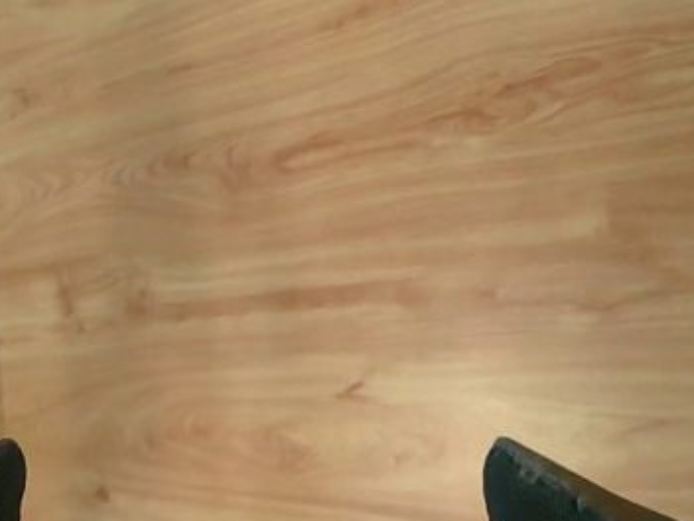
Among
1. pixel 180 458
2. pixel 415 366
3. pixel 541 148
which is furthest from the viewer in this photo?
pixel 180 458

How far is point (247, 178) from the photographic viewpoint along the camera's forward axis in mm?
541

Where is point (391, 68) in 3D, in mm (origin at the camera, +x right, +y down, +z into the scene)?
(26, -116, 487)

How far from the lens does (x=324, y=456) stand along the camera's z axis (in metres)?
0.510

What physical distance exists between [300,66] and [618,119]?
0.203 m

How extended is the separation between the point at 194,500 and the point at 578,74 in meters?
0.394

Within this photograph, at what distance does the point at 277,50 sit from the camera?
52.8 centimetres

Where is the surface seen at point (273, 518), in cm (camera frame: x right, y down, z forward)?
(-5.2, 18.4, 53.0)

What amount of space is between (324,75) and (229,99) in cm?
7.8

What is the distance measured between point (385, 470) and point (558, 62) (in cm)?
26.1

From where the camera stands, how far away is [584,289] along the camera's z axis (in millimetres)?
431

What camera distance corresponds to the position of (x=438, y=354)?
47.1 cm

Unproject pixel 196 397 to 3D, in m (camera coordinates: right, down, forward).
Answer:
(-0.114, 0.104, 0.565)

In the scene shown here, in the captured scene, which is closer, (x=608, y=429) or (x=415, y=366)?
(x=608, y=429)

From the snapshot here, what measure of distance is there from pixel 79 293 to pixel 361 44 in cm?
31.1

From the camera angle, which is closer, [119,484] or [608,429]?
[608,429]

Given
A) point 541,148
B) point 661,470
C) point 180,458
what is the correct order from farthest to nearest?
point 180,458
point 541,148
point 661,470

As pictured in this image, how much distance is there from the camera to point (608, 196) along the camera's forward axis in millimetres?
426

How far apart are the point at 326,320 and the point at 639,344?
191 millimetres

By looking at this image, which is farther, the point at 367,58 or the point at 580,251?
the point at 367,58

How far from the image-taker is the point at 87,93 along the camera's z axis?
0.618m

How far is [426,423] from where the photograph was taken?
0.474 m

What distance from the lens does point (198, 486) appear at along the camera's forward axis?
565mm
